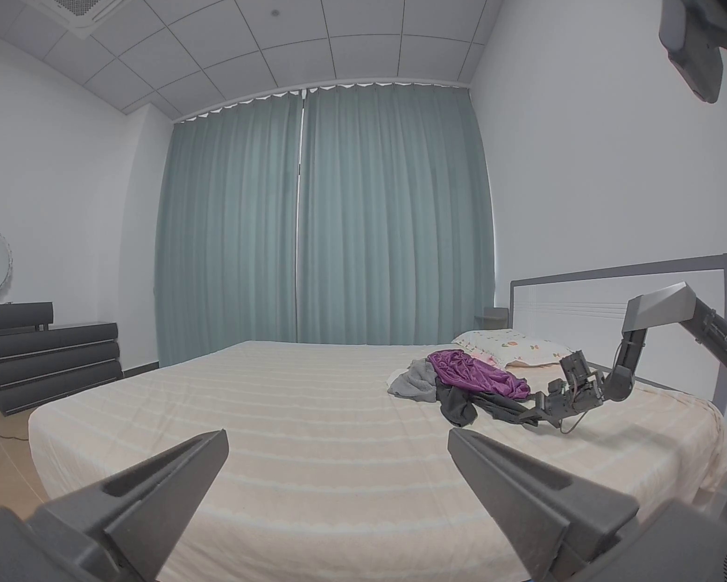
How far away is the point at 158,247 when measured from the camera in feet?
6.718

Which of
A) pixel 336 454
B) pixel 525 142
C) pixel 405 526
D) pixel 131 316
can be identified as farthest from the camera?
pixel 131 316

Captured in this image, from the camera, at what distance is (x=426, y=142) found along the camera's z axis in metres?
2.036

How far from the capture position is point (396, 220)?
79.27 inches

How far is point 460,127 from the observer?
2.040 metres

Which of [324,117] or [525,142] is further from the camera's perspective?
[324,117]

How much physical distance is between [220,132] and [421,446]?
3095mm

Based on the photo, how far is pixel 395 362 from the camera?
1.171 meters

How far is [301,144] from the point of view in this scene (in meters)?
2.056

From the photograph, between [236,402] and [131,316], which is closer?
[236,402]

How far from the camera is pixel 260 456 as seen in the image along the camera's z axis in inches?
14.54

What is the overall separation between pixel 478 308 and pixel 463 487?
6.238 feet

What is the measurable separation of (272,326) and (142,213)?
1.856 m

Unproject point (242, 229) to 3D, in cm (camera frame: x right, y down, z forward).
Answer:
(-109.4, -58.7, 204.1)

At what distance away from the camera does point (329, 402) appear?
0.655 meters

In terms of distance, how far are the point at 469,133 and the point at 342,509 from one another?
274.6 centimetres

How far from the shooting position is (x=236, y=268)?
6.663ft

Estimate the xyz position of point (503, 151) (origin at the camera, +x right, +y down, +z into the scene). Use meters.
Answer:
(1.130, -1.125, 1.685)

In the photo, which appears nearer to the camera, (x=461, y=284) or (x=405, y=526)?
(x=405, y=526)

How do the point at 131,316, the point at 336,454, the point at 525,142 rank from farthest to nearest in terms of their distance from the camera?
the point at 131,316
the point at 525,142
the point at 336,454

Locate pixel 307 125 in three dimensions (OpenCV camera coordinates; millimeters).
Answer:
(-495, -1597, 2064)

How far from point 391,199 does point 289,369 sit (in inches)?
64.15

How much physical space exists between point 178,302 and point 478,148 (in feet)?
10.742
